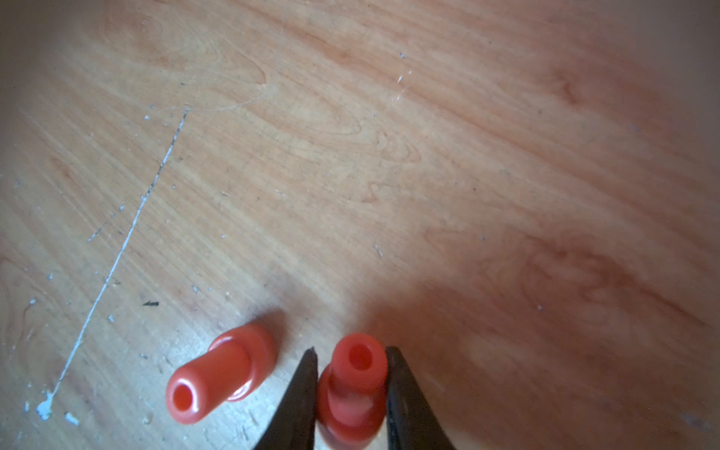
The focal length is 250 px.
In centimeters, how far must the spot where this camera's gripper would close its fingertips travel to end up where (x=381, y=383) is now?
2.4

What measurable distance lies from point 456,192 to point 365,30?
0.092m

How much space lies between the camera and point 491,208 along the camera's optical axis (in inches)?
4.21

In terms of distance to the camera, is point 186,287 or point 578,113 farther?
point 186,287

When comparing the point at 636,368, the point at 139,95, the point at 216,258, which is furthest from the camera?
the point at 139,95

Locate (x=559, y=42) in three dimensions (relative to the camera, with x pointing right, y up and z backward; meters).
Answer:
(0.091, 0.072, -0.111)

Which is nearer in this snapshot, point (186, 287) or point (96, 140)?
point (186, 287)

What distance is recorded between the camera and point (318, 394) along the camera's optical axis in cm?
8.4

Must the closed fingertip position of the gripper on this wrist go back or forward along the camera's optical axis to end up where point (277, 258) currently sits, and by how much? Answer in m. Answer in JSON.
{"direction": "forward", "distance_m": 0.029}

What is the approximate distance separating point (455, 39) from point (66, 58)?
263 millimetres

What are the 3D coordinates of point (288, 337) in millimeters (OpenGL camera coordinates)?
(-30, -51, -118)

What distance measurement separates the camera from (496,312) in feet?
0.332

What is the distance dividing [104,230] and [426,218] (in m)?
0.185

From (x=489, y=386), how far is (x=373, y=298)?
0.177 ft

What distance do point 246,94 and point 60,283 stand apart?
155 millimetres

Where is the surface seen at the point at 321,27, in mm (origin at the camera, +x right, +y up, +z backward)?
(-17, 98, -138)

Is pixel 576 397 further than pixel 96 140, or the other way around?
pixel 96 140

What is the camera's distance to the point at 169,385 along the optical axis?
87mm

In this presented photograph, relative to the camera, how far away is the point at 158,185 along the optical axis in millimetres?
147

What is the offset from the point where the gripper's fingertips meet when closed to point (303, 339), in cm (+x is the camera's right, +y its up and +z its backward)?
(-2.3, -0.1, -2.1)

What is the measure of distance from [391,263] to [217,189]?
0.327 ft

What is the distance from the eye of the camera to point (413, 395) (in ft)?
0.232

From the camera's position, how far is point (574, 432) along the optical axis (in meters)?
0.091

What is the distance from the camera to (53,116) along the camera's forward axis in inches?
6.90

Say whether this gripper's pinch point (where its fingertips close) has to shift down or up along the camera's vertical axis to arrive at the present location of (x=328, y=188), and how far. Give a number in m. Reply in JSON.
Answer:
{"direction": "up", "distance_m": 0.065}

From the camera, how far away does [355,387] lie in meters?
0.072

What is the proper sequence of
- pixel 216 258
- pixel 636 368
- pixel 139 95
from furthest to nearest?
pixel 139 95 > pixel 216 258 > pixel 636 368
